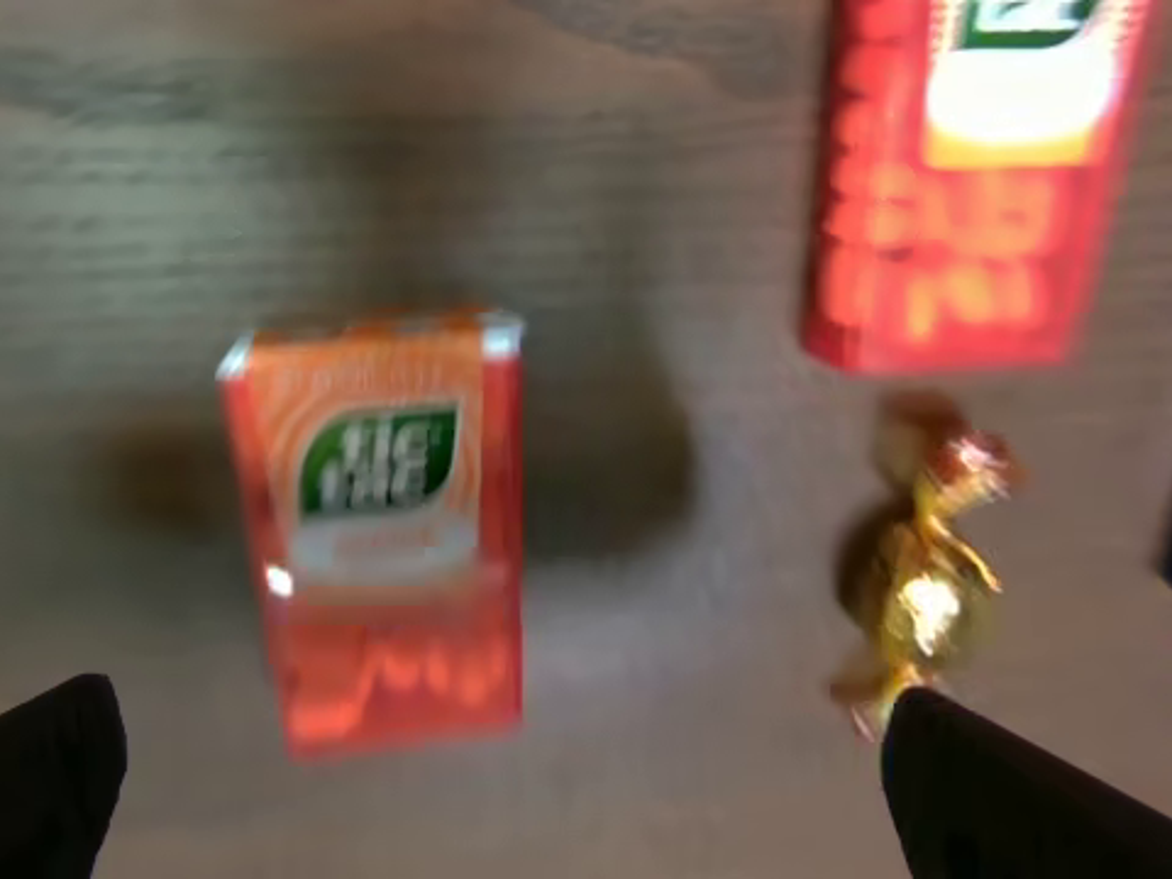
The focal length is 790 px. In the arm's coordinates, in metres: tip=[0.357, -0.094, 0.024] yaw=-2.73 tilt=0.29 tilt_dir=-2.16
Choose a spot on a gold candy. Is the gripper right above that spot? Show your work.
Gold candy: at (921, 575)
Where the gripper would land: (463, 646)
Offset right in the picture ≈ 0.079 m
Offset up in the picture ≈ 0.001 m
Picture right, in the arm's axes = (cos(yaw), sin(yaw)) = (cos(-2.73), sin(-2.73)) = (-0.916, -0.400)
Picture up, in the arm's axes = (-sin(yaw), cos(yaw)) = (0.400, -0.916)
Move = offset right × picture right + offset up × picture up = 0.079 × (-0.916, -0.400) + 0.001 × (0.400, -0.916) = (-0.072, -0.033) m
New position = tip + move = (0.357, -0.094) + (-0.072, -0.033) = (0.285, -0.127) m
Length of the move = √((-0.072)² + (-0.033)²) = 0.079 m
Lined up (within 0.02 m)? 0.079 ≥ 0.02, so no
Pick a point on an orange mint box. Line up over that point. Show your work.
Orange mint box: at (374, 511)
Where the gripper would land: (463, 646)
Offset right in the picture ≈ -0.012 m
Offset up in the picture ≈ 0.022 m
Picture right, in the arm's axes = (cos(yaw), sin(yaw)) = (cos(-2.73), sin(-2.73)) = (-0.916, -0.400)
Picture up, in the arm's axes = (-sin(yaw), cos(yaw)) = (0.400, -0.916)
Move = offset right × picture right + offset up × picture up = -0.012 × (-0.916, -0.400) + 0.022 × (0.400, -0.916) = (0.020, -0.015) m
New position = tip + move = (0.357, -0.094) + (0.020, -0.015) = (0.377, -0.109) m
Length of the move = √(0.020² + (-0.015)²) = 0.025 m
Lined up before moving (within 0.02 m)? 0.025 ≥ 0.02, so no
